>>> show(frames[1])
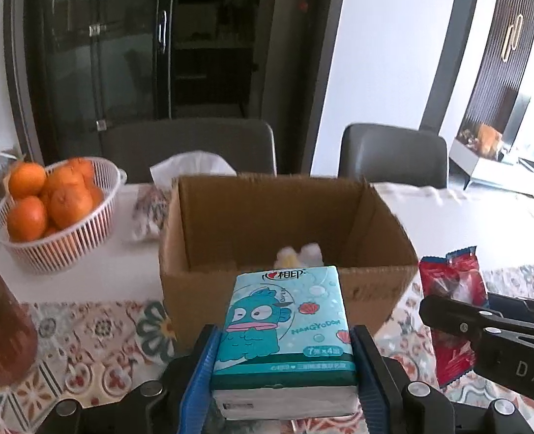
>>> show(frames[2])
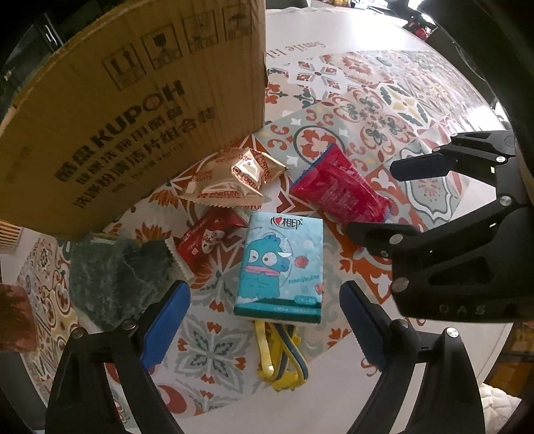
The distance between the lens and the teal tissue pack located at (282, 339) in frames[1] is 4.1 in.
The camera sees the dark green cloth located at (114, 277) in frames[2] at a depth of 4.7 in.
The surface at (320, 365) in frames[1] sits 3.6 in from the camera.
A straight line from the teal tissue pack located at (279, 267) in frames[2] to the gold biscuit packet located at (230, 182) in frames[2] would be 2.4 in long.
